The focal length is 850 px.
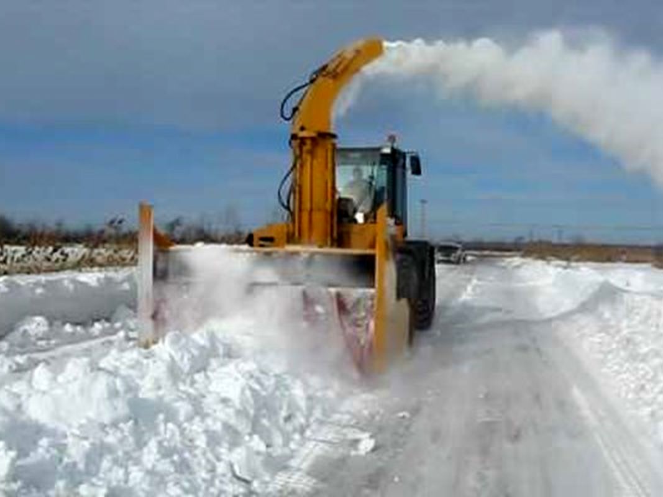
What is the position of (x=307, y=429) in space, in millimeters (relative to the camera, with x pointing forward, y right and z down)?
(7238, -207, 1551)

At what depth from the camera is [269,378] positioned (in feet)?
26.2

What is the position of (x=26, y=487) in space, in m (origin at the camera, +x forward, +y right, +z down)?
(4.81, -1.74, 1.36)

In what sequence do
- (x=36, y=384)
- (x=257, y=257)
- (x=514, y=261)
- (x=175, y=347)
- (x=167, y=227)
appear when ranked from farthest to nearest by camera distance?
(x=514, y=261), (x=167, y=227), (x=257, y=257), (x=175, y=347), (x=36, y=384)

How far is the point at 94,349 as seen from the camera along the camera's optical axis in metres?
11.1

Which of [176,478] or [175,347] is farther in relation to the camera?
[175,347]

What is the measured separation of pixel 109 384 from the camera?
6.45 metres

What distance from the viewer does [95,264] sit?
22.6m

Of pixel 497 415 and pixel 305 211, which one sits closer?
pixel 497 415

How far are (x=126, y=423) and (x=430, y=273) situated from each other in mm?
10187

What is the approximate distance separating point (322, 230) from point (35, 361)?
3793 mm

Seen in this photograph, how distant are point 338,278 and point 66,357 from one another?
356 centimetres

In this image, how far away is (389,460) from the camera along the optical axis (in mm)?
6518

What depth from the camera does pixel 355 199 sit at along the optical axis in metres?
12.2

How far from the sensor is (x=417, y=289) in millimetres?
13326

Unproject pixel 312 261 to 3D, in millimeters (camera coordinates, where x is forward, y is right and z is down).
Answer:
(9718, -214, 146)

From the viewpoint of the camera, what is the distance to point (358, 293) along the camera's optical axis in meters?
9.50

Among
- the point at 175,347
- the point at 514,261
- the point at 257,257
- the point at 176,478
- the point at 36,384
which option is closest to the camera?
the point at 176,478

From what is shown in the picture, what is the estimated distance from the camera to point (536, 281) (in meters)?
33.7

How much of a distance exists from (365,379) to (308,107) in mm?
3538

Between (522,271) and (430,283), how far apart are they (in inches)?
1152

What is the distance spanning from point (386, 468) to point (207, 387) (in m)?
1.90
